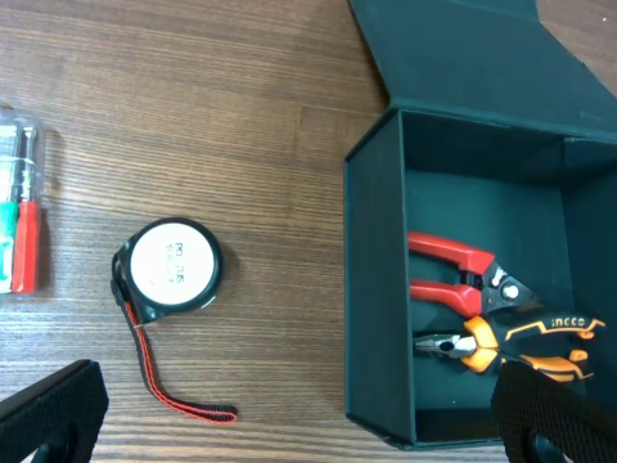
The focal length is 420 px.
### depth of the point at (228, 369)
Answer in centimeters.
25.6

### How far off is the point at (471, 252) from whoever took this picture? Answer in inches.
11.7

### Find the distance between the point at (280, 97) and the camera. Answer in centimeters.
30.8

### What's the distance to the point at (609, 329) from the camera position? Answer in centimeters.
30.5

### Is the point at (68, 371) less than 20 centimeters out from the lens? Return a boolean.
True

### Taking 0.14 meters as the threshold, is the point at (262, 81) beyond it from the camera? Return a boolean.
True

